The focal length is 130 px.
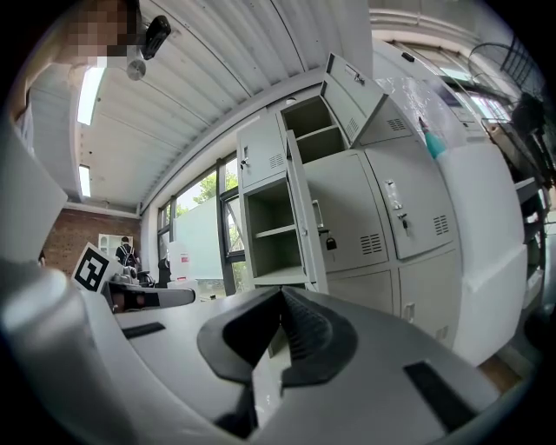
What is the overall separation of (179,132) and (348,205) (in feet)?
7.880

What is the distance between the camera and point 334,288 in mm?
427

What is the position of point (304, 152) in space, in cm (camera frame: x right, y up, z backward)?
(13.4, 41.6, -70.7)

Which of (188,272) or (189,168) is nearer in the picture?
(188,272)

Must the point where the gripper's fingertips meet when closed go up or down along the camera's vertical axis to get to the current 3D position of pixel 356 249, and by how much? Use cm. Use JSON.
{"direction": "down", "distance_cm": 3.7}

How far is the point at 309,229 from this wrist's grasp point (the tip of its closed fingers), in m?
0.172

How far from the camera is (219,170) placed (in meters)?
1.800

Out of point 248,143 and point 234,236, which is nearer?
point 248,143

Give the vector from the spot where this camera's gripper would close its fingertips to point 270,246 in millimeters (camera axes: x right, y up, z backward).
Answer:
(-61, -89, -702)

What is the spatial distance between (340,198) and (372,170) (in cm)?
16.5

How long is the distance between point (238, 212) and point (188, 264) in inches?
36.13

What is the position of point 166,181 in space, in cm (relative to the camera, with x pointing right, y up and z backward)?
(-236.0, 86.9, -211.3)

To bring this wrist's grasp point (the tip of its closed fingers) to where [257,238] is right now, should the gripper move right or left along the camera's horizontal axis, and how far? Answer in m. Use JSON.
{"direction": "left", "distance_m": 0.118}

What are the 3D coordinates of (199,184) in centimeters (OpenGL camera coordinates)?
(-153.4, 72.7, -216.8)

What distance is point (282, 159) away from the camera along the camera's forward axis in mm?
577

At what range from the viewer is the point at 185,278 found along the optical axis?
1.283 metres

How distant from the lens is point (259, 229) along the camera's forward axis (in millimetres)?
715

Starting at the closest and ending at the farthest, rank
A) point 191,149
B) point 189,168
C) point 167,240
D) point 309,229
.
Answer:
point 309,229, point 191,149, point 189,168, point 167,240

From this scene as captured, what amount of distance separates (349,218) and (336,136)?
1.605 ft

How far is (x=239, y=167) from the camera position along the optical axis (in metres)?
0.689

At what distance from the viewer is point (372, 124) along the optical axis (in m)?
0.419

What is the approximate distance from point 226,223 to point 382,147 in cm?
174.2

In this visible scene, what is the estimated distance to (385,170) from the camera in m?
0.392

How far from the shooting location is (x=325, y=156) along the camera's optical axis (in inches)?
29.80

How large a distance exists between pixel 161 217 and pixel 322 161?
419.0 cm

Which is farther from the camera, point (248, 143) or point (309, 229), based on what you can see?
point (248, 143)

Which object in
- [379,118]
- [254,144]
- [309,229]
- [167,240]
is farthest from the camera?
[167,240]
